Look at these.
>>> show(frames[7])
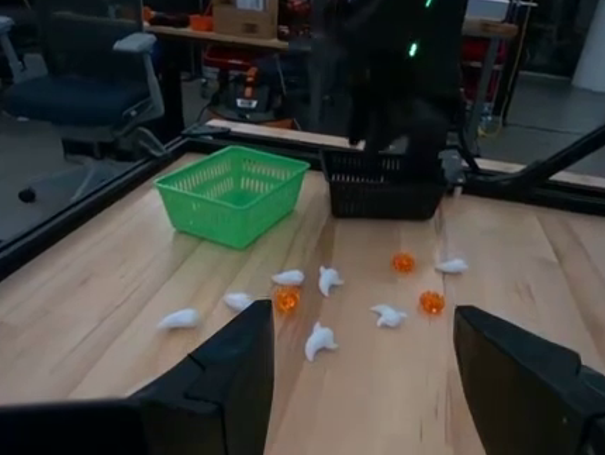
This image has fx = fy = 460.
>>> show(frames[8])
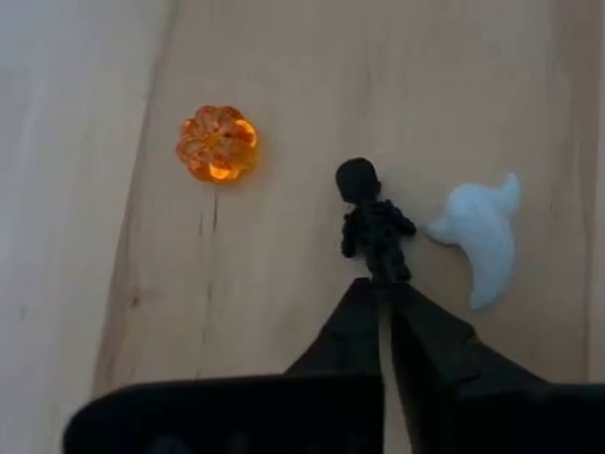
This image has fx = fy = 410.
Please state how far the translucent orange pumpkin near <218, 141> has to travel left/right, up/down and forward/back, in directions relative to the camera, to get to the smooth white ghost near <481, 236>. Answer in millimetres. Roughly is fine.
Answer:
Right by 73 mm, down by 27 mm, back by 9 mm
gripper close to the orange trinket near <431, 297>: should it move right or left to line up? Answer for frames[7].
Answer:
Right
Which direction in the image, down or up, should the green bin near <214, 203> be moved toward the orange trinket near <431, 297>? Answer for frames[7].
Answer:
Down
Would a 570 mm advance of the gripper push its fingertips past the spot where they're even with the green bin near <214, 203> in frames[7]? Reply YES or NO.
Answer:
YES
